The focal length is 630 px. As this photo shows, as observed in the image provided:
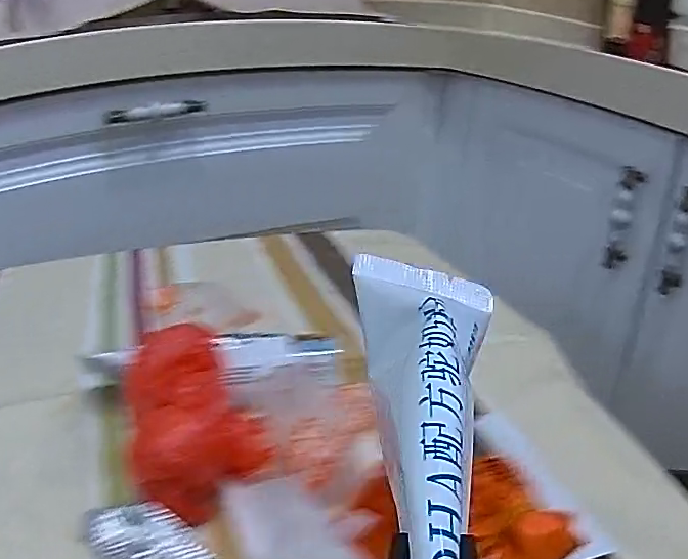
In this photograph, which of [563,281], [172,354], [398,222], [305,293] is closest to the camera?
[172,354]

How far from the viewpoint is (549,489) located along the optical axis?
0.246m

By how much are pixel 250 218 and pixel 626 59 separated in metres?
0.496

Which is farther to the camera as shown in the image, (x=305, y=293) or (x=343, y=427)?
(x=305, y=293)

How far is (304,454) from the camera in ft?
0.818

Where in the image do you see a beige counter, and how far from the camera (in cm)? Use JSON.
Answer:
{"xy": [250, 46], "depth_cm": 72.0}

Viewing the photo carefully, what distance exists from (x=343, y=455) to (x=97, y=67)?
58.0 cm

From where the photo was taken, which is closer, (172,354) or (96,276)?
(172,354)

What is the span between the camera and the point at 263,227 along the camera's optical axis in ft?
2.768

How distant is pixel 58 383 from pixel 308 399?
0.162m

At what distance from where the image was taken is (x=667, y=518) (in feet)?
0.780

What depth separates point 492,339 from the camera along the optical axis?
38.3 cm

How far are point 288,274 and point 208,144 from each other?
1.196ft

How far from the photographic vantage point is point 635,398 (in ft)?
2.187

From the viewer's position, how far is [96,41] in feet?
2.072

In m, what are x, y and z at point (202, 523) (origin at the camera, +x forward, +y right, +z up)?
(0.236, -0.059, -0.095)

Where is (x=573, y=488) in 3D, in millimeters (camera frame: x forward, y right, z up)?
(257, 102, -92)

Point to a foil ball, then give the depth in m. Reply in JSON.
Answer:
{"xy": [153, 554], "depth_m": 0.205}

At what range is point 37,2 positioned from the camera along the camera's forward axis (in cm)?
70.0
